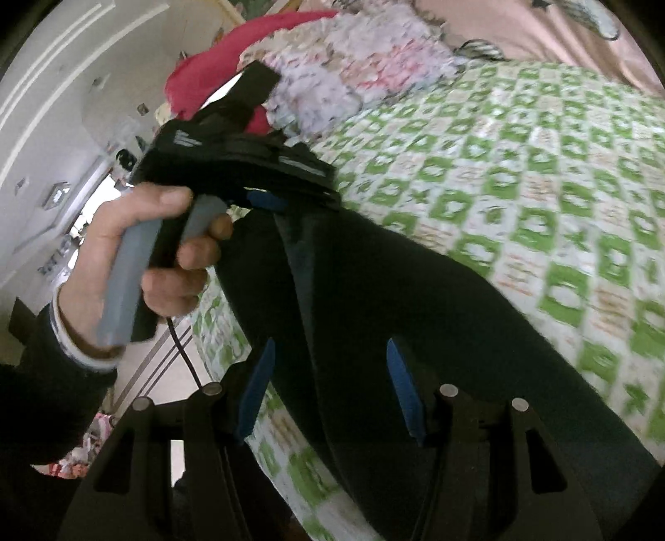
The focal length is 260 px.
[request] Tell me the distance from the viewpoint to the pants @ (x=416, y=312). (Unit: cm)
[reply] About 15.4cm.
[request] Depth estimate for the floor @ (x=158, y=366), please. (Unit: cm)
[reply] Approximately 175.4cm.
[request] I'm wondering how far the pants @ (x=416, y=312) is from the floor @ (x=158, y=366). (Unit: cm)
[reply] About 235.9cm, straight-line.
[request] Tell me the distance between the camera and the point at (x=444, y=199). (Unit: cm)
[reply] 21.9cm, roughly.
[request] Answer this for the image: the point at (x=477, y=120) closer to the camera than the point at (x=535, y=253)? Yes or no?
[reply] No
